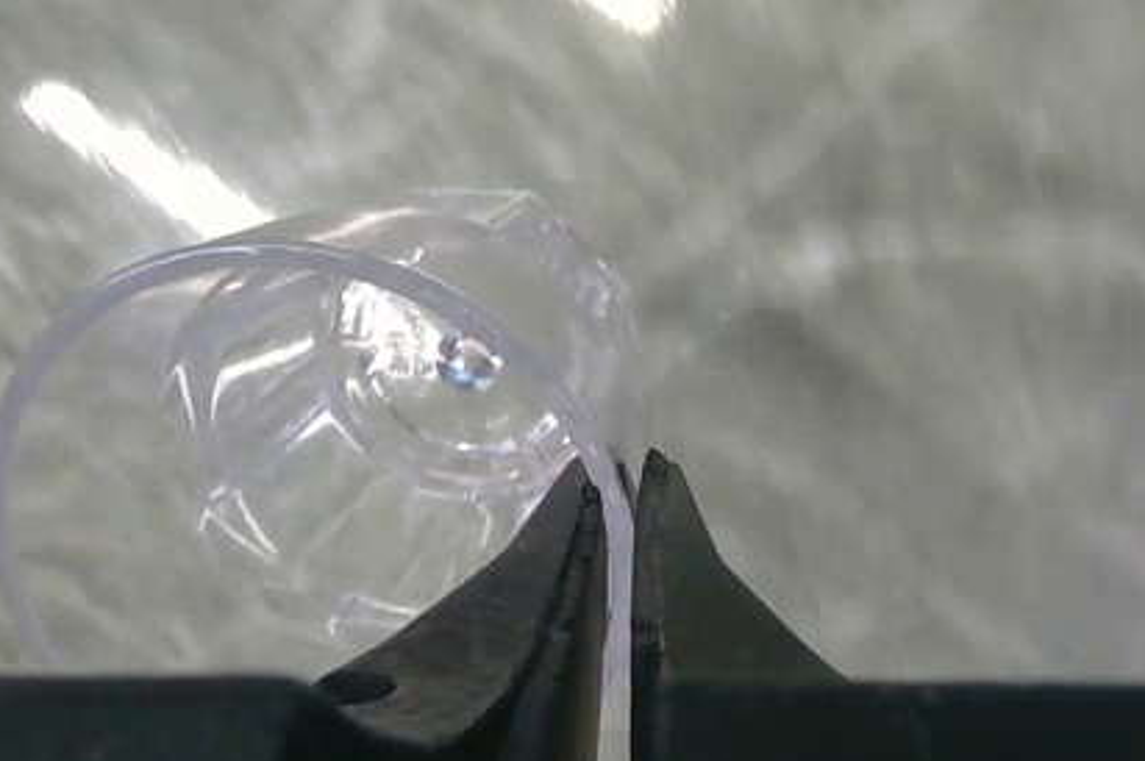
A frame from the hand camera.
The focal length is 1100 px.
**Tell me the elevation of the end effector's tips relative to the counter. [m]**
0.160 metres

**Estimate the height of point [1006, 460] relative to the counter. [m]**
0.000 metres

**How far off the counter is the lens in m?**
0.301 metres

